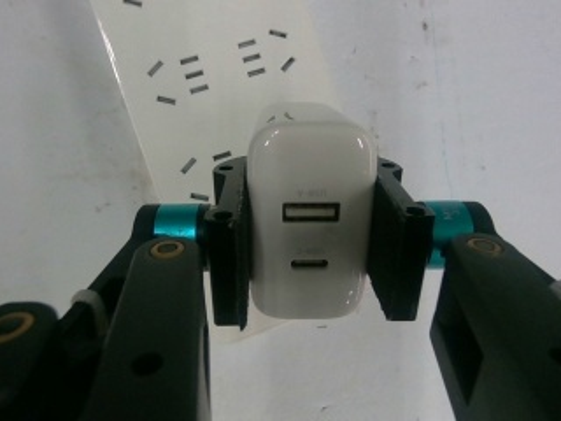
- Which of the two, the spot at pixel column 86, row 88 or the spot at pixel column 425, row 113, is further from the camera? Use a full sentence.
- Comparing the spot at pixel column 86, row 88 with the spot at pixel column 425, row 113, the object at greater depth is the spot at pixel column 425, row 113.
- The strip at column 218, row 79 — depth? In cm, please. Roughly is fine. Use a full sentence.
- The estimated depth of the strip at column 218, row 79 from the camera is 16 cm.
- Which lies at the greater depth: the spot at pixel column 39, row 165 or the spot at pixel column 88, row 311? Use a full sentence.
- Checking the spot at pixel column 39, row 165 against the spot at pixel column 88, row 311, the farther from the camera turns out to be the spot at pixel column 39, row 165.
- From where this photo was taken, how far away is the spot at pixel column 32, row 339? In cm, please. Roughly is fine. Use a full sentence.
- The spot at pixel column 32, row 339 lies at roughly 5 cm from the camera.
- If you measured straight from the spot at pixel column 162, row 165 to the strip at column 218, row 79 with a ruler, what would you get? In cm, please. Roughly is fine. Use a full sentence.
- The real-world distance between the spot at pixel column 162, row 165 and the strip at column 218, row 79 is approximately 4 cm.
